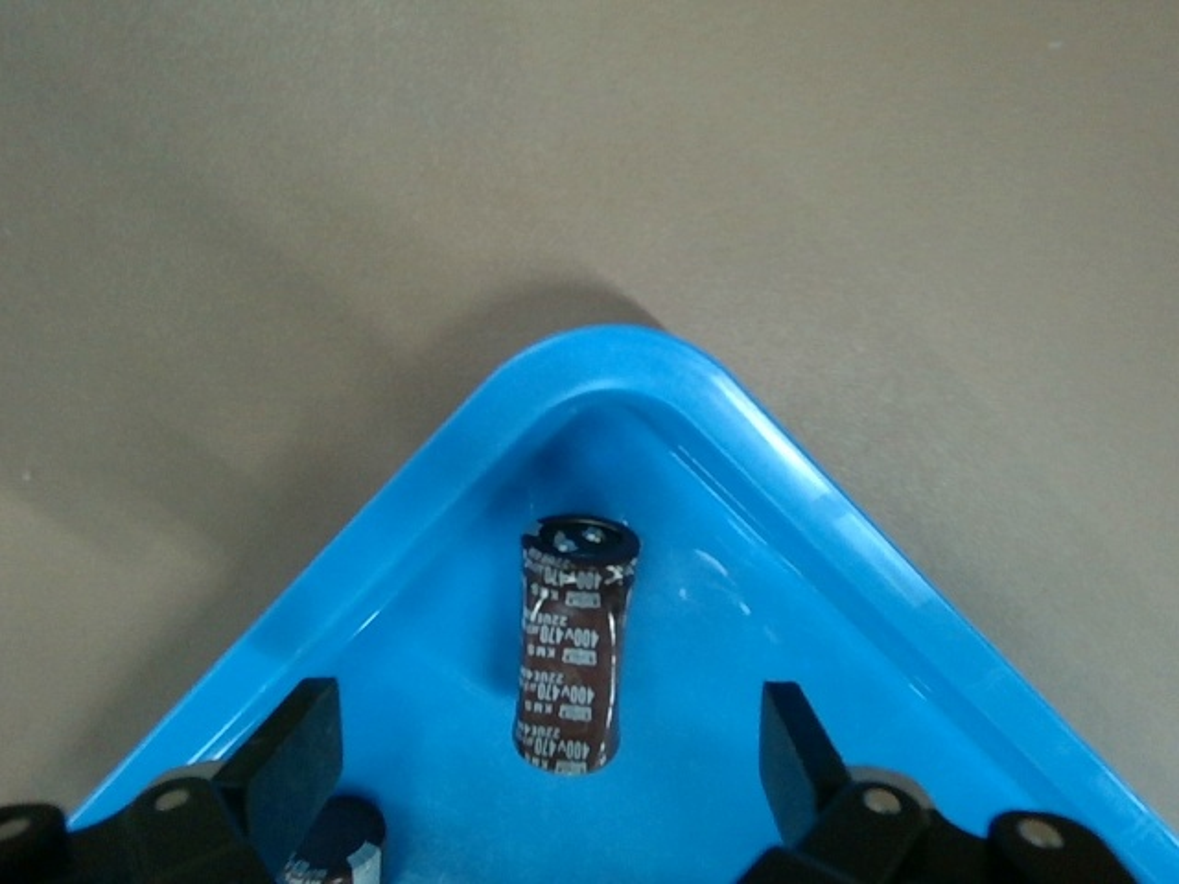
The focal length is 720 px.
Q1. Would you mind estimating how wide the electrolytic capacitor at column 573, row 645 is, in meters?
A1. 0.024 m

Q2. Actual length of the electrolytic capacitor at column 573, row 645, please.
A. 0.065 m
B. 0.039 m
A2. A

